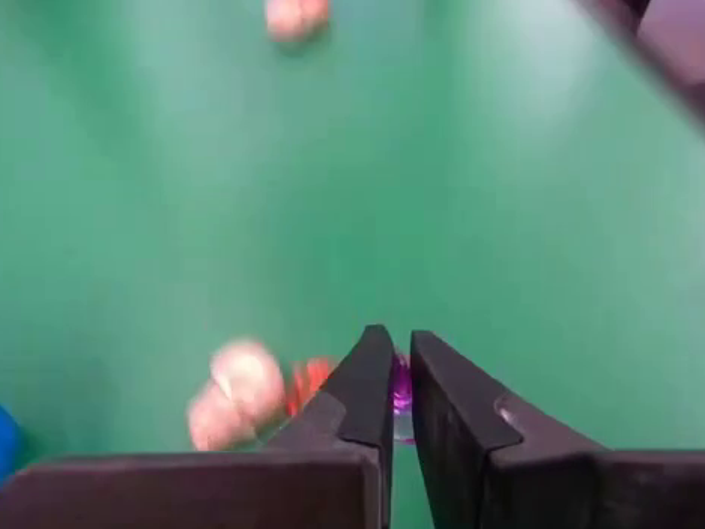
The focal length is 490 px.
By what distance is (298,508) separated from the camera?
3.6 centimetres

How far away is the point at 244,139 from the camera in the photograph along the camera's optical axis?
239 millimetres

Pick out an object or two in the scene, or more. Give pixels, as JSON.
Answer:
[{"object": "small purple trinket", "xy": [400, 392]}]

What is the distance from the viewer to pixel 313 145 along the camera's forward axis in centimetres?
23.5

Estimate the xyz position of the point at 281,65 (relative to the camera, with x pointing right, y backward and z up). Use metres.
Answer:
(-0.039, -0.270, 0.110)

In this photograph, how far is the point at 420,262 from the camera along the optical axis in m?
0.192

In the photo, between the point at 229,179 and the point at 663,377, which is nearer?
the point at 663,377

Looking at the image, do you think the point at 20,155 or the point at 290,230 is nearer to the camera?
the point at 290,230

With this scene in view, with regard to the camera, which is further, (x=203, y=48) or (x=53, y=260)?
(x=203, y=48)

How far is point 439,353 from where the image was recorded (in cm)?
9.2

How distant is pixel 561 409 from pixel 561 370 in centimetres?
1.4

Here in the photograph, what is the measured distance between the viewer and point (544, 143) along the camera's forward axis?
0.228 meters

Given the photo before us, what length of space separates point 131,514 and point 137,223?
0.649 ft

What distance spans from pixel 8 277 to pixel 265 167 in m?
0.117

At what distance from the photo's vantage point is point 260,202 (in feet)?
0.711

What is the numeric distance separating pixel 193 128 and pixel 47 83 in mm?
101

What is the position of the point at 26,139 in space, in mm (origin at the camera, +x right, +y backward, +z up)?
(-167, -248, 64)

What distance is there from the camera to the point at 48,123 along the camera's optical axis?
9.97 inches
